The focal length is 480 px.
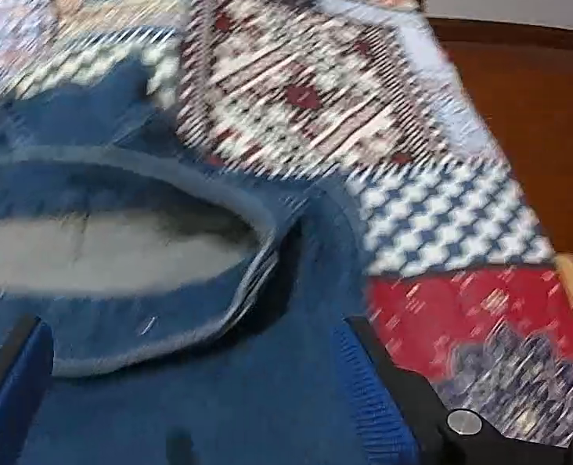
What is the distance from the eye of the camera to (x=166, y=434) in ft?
0.709

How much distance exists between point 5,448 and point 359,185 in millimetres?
313

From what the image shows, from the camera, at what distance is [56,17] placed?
471 millimetres

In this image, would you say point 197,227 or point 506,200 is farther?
point 506,200

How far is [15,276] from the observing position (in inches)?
9.86

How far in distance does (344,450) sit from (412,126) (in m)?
0.281

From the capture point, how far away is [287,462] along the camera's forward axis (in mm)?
211

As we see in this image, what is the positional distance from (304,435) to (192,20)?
0.380 metres

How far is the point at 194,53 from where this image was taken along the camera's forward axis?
0.414 meters

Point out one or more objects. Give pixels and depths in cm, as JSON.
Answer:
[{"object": "bedspread", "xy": [304, 77], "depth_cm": 43.2}, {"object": "jacket", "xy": [171, 430], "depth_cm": 21.7}]

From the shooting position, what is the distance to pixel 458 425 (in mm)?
80

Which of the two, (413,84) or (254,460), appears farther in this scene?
(413,84)

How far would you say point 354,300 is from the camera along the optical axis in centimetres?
24.5

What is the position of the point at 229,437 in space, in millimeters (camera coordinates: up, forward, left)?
(-99, 217, 24)

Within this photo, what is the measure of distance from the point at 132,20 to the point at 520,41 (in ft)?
4.685

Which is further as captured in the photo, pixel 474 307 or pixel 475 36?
pixel 475 36

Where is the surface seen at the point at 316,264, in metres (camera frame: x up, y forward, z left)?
(-0.017, 0.260, -0.016)

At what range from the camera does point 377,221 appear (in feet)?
1.090
